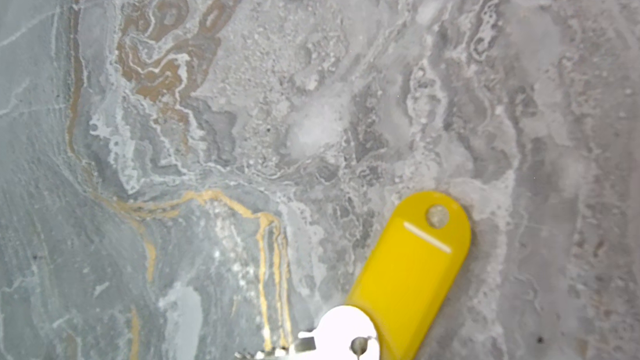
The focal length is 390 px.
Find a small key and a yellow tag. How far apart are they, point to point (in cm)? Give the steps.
Small key: pixel (336, 351), depth ≈ 10.1 cm
Yellow tag: pixel (417, 256), depth ≈ 10.1 cm
Gap in the image plane ≈ 3.1 cm
Depth gap = 10.1 - 10.1 = 0.0 cm
Total distance = √(gap in the image plane² + depth gap²) = √(3.1² + 0.0²) = 3.1 cm
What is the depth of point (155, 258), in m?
0.121
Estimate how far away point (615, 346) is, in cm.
9.3
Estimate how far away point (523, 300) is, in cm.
9.9
